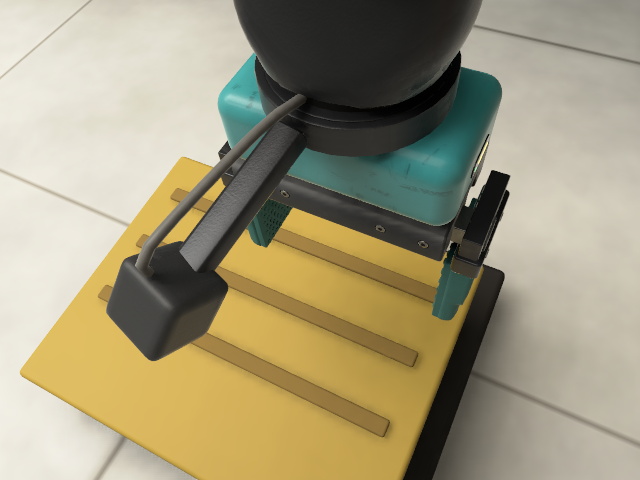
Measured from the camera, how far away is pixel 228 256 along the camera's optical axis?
0.415 meters

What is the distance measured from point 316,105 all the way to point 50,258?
531mm

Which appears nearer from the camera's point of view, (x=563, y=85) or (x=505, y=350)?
(x=505, y=350)

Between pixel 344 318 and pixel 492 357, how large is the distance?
19.4 cm

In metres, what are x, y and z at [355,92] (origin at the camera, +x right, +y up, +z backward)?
(0.010, 0.043, -0.153)

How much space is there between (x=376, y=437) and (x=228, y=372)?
0.111 m

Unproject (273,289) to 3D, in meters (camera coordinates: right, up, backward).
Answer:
(-0.035, -0.037, -0.397)

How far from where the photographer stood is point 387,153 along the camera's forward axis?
17.1 centimetres

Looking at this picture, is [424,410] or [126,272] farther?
[424,410]

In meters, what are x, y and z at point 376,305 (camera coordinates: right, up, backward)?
(0.041, -0.048, -0.382)

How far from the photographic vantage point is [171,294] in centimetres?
14.3

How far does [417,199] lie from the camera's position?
17.9 cm

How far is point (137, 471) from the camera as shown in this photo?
18.23 inches

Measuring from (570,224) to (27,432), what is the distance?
23.03 inches

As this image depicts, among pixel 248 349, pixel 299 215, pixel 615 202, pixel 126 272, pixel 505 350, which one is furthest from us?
pixel 615 202

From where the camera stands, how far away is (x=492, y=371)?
19.22 inches

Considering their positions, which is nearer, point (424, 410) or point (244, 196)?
point (244, 196)

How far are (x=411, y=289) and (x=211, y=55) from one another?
54.6cm

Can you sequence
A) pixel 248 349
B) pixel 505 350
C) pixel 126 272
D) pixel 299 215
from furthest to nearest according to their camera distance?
pixel 505 350 > pixel 299 215 > pixel 248 349 > pixel 126 272

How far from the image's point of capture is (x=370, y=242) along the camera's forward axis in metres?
0.408

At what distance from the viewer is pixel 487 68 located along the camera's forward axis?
713 mm

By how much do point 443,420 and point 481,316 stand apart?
100 mm

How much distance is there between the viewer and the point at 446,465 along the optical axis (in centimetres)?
44.7
